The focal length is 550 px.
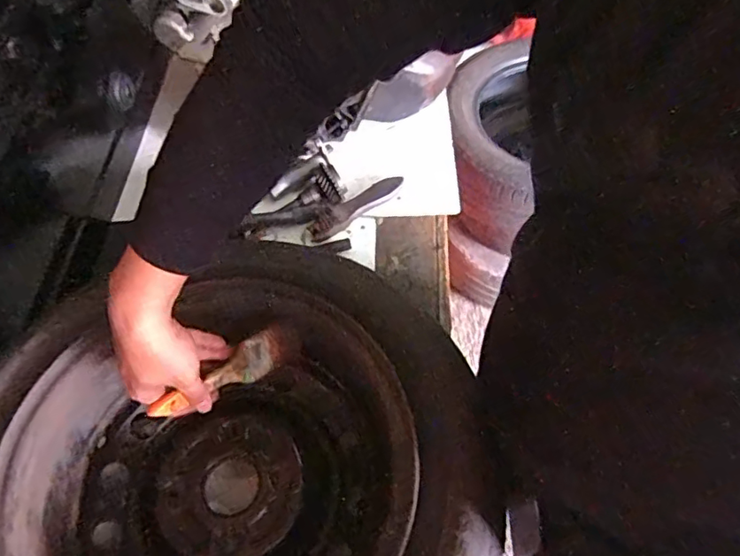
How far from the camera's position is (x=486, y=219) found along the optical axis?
1265 mm

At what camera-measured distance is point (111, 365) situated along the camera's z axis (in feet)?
1.96

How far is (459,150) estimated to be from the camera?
118.2 cm

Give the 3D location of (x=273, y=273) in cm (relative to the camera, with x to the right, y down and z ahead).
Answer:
(-10.9, -0.5, 62.7)

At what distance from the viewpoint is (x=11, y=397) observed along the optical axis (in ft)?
1.79

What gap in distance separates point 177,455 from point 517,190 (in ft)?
2.72

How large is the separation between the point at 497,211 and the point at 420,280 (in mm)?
467

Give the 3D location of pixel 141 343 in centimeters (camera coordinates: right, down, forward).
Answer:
(-18.2, 5.2, 43.7)

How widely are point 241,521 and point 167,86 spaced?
30.32 inches

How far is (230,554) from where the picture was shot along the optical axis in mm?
553

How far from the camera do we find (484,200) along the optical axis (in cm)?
122.2

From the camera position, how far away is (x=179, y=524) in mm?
572

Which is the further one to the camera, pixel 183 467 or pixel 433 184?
pixel 433 184

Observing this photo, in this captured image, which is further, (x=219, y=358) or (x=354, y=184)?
(x=354, y=184)

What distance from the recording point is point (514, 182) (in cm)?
113.2

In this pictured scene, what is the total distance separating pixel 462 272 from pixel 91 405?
1.05 metres

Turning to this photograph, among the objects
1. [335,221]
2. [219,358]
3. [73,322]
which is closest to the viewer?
[219,358]

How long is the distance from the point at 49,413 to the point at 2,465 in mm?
61

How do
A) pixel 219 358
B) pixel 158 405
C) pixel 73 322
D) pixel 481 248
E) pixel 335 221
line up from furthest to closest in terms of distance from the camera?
pixel 481 248, pixel 335 221, pixel 73 322, pixel 219 358, pixel 158 405

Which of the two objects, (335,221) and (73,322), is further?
(335,221)

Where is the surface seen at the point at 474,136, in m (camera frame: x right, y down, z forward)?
(0.218, -0.294, 1.171)

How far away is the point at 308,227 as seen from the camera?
34.49 inches

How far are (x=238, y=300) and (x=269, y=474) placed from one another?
192mm
